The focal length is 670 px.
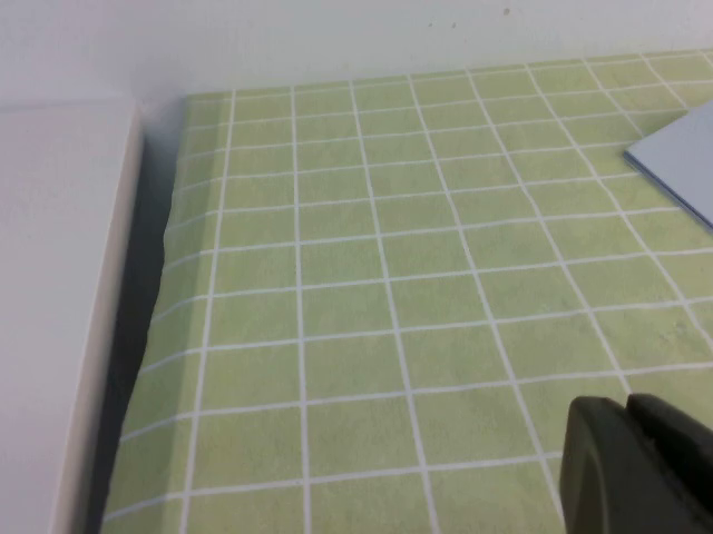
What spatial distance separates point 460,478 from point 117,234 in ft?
0.93

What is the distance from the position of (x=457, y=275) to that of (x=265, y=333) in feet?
0.37

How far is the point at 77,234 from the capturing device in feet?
1.42

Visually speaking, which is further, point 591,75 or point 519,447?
point 591,75

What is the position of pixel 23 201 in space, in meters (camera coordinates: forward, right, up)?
(0.464, -0.225, 0.051)

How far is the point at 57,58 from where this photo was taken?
54.6cm

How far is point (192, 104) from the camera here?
0.57m

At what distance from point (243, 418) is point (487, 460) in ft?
0.36

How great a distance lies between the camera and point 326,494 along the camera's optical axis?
280mm

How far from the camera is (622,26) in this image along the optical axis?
1.915 feet

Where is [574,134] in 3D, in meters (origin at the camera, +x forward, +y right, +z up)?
(0.497, 0.163, 0.105)

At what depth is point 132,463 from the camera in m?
0.30

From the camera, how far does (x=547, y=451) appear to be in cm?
29.1

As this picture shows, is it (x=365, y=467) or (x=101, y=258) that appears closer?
(x=365, y=467)

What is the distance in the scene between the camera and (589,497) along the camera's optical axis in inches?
3.82

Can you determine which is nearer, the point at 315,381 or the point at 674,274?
the point at 315,381

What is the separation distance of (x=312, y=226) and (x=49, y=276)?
0.16m

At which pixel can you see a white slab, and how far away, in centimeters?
(56, 313), 37.7 centimeters
